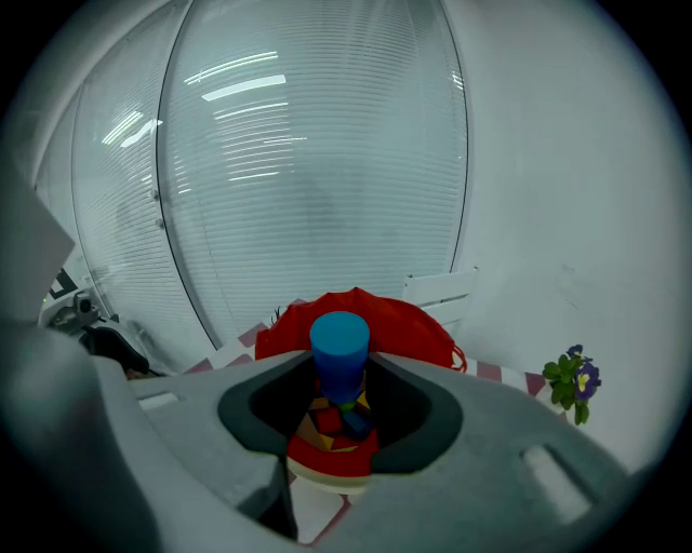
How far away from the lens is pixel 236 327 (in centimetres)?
63.3

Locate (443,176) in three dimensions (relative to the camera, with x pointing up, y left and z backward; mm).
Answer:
(337, -338, -456)

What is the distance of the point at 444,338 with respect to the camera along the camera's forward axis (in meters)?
0.132

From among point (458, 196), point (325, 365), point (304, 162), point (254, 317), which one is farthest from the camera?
point (254, 317)

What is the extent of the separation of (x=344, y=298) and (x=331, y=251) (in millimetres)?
353

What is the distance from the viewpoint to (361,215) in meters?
0.498

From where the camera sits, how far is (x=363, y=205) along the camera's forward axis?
19.10 inches

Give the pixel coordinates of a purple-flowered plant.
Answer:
(573, 383)

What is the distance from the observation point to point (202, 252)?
481 mm

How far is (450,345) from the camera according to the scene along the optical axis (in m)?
0.126

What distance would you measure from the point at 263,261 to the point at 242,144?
385mm

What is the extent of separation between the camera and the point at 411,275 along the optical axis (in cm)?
51.2

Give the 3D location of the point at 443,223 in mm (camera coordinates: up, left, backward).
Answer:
(190, -360, -525)

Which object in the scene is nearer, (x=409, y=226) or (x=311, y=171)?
(x=311, y=171)

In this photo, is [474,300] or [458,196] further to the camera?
[474,300]

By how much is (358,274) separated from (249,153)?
0.532m

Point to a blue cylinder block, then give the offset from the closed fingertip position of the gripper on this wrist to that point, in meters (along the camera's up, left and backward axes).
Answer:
(341, 355), offset (0.013, -0.005, 0.030)

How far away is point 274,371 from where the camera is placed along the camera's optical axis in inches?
2.52

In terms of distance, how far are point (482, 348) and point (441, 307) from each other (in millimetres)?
337
